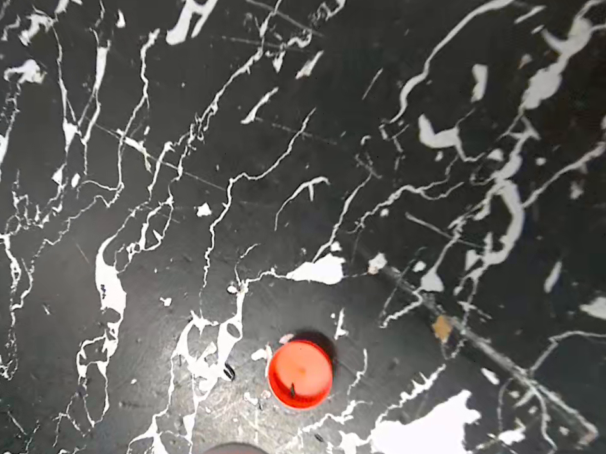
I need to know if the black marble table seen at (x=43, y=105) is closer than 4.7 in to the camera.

no

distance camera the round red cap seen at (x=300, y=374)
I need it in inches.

6.8

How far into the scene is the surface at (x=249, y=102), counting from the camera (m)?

0.182

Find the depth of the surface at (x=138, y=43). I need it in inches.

7.4

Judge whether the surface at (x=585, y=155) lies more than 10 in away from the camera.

no

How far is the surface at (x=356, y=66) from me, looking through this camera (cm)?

17.6

